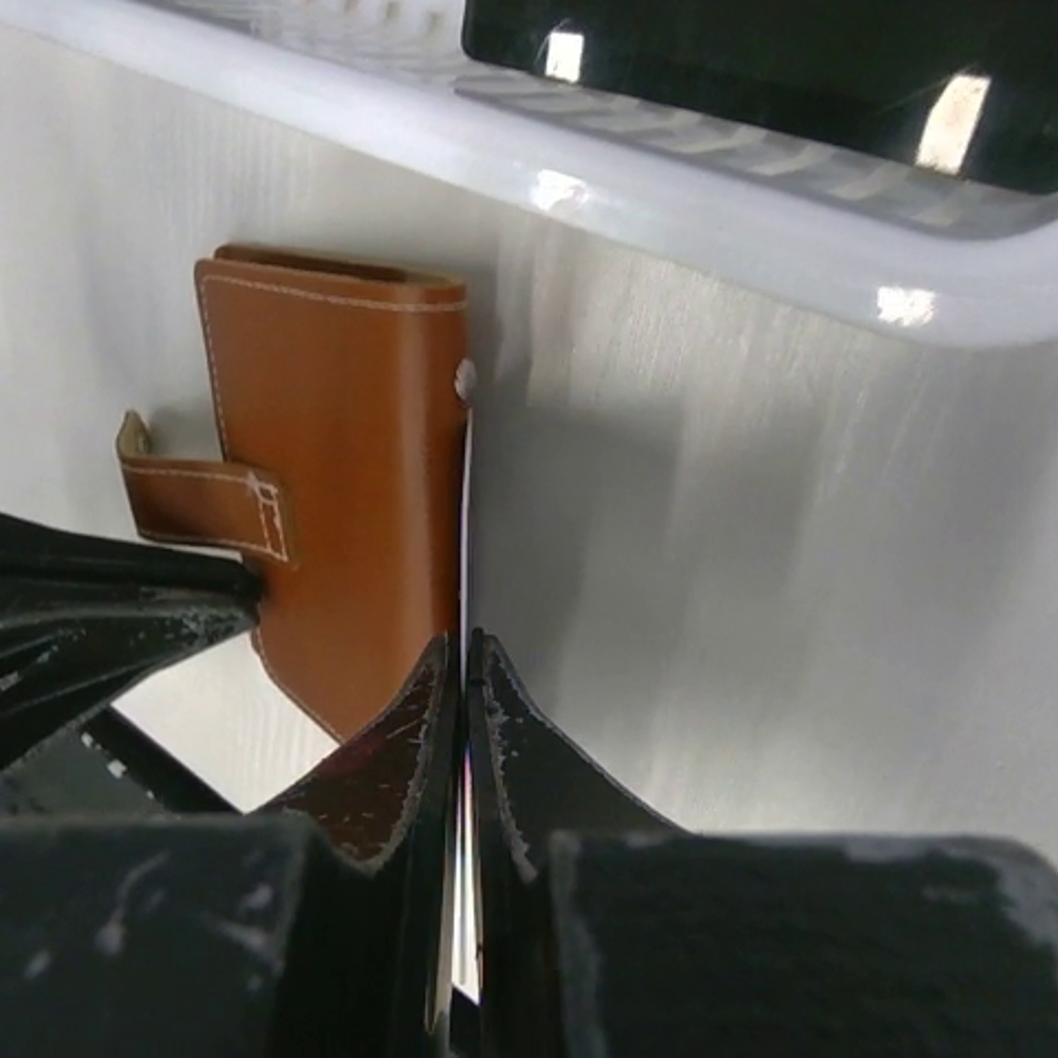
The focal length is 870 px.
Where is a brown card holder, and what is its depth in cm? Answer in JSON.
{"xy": [336, 353], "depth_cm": 15.1}
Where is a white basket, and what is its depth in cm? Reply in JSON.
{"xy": [865, 241], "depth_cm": 7.8}
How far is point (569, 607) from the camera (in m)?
0.163
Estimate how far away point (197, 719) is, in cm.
26.6
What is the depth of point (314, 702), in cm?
19.9
